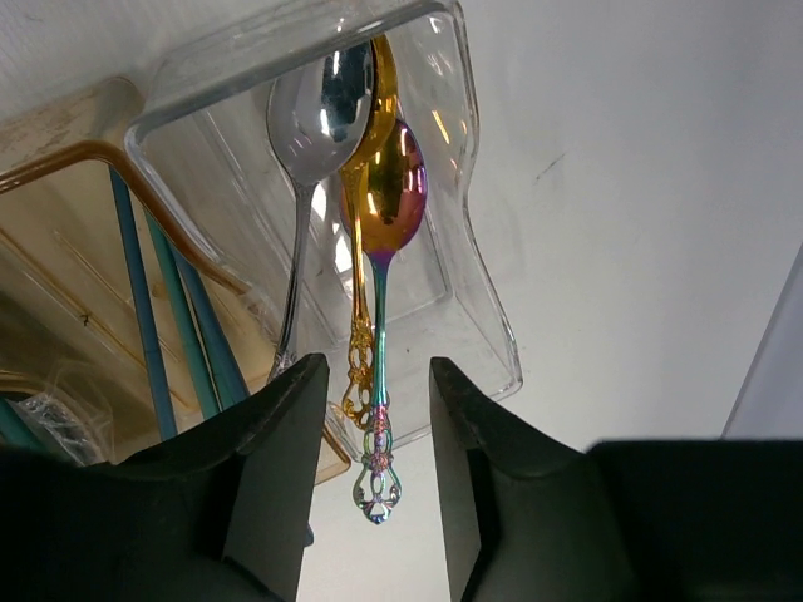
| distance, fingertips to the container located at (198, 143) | 9.5 cm. |
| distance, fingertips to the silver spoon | 8.2 cm. |
